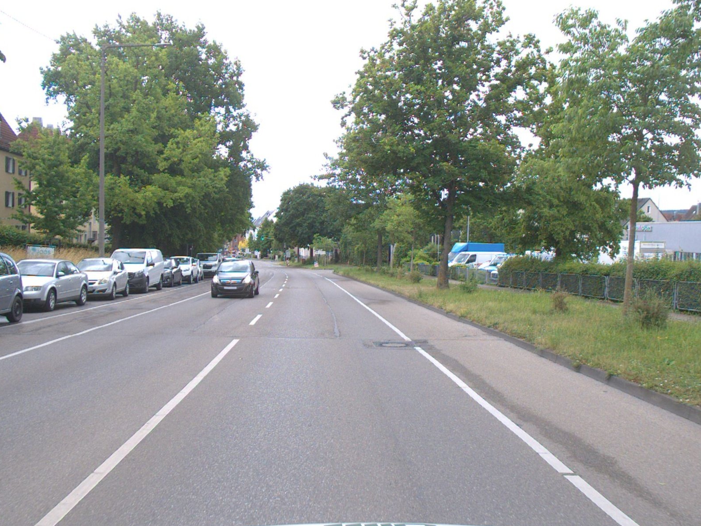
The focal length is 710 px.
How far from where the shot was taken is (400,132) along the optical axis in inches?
1082

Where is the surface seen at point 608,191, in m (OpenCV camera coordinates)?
(12.04, -3.17, 33.37)

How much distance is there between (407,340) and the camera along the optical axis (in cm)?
1403

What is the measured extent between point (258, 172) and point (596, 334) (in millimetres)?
62909

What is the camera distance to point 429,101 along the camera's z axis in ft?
89.5

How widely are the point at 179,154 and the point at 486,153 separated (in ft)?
90.1

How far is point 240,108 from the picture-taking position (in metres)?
66.4

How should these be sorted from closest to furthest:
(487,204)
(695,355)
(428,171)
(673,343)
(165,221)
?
(695,355), (673,343), (428,171), (487,204), (165,221)

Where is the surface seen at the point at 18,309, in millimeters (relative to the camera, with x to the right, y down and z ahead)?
(-7804, 1034, 16708)

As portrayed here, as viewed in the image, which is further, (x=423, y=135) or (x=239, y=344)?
(x=423, y=135)

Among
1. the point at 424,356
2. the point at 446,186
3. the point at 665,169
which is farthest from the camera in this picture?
the point at 446,186

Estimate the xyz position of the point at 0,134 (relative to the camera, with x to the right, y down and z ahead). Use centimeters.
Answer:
(-3099, -1086, 6281)

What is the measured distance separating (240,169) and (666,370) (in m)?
62.1

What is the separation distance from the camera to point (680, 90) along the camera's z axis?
1238 centimetres

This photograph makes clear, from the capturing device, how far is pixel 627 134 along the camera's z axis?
14.2m

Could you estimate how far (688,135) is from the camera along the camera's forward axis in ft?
42.4

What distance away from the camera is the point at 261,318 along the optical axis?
60.2 feet

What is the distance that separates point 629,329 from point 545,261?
1035 inches

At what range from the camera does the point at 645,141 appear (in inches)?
495

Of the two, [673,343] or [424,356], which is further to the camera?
[424,356]

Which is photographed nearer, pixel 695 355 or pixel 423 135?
pixel 695 355

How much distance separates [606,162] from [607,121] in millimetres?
763

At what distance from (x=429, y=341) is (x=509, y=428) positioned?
7.19 metres
